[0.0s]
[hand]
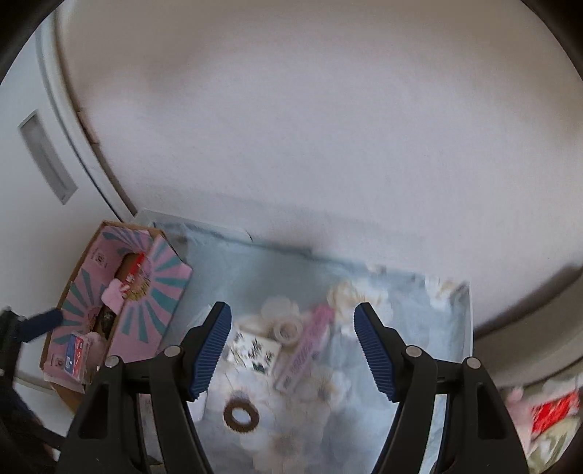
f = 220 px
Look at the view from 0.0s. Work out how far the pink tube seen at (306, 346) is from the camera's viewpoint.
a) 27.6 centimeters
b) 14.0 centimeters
a

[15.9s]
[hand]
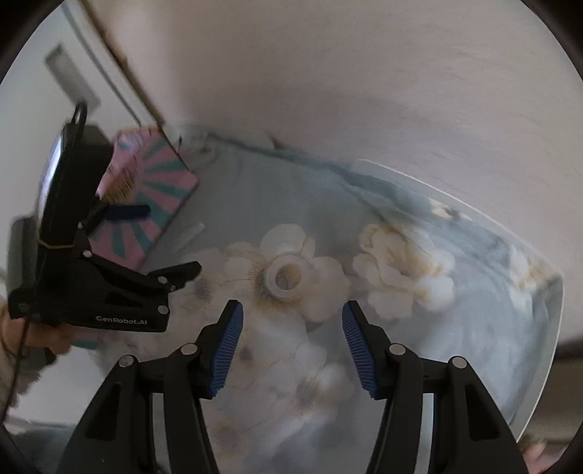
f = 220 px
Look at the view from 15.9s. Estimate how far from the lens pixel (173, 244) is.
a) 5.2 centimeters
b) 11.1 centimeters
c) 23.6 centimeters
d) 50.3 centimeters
c

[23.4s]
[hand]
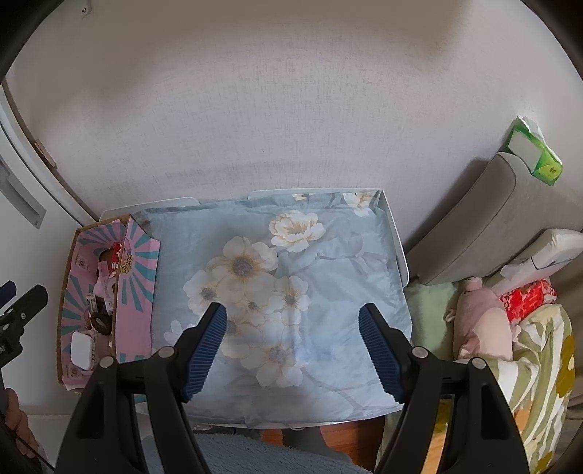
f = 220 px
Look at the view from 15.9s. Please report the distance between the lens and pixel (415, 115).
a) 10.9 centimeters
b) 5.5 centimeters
a

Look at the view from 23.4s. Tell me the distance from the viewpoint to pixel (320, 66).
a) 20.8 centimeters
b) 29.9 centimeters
a

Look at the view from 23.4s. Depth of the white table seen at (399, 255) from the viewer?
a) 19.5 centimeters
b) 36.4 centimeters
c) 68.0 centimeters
b

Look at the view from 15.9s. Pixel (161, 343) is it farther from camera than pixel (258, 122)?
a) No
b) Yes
a

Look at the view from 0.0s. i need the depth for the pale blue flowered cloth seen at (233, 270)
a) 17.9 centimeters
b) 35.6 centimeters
b

